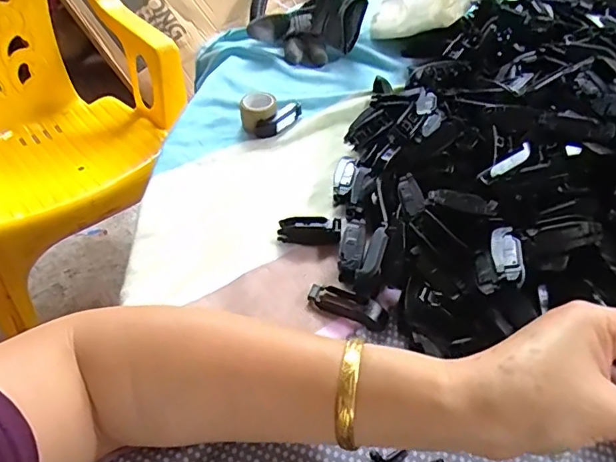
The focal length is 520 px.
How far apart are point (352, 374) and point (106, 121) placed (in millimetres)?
1276

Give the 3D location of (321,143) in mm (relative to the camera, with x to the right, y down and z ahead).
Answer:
(13, -83, 489)

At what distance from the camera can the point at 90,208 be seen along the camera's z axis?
3.335 ft

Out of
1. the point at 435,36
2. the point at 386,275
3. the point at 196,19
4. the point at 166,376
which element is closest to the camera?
the point at 166,376

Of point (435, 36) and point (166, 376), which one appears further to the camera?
point (435, 36)

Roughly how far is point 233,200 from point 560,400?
29.6cm

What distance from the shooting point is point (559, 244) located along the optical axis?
327 mm

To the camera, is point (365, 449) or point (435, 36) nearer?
point (365, 449)

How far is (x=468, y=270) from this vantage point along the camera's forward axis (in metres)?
0.342

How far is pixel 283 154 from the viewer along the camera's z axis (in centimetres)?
47.9

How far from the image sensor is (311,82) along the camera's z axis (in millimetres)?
578

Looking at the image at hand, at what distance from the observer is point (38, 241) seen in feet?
3.420

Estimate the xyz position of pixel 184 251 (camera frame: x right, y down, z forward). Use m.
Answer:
(-0.098, 0.017, 0.411)

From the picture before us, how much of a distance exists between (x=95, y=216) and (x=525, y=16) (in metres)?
0.851

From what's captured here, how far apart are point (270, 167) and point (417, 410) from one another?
0.947ft

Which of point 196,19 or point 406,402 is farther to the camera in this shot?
point 196,19

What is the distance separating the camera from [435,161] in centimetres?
39.5

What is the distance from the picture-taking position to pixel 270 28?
592mm

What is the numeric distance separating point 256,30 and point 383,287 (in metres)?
0.370

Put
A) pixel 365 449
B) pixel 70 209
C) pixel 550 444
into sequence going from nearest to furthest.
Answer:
pixel 550 444 → pixel 365 449 → pixel 70 209

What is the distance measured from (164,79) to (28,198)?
462 millimetres

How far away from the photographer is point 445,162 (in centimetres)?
38.6

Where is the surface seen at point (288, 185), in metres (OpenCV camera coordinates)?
(-0.017, -0.040, 0.447)
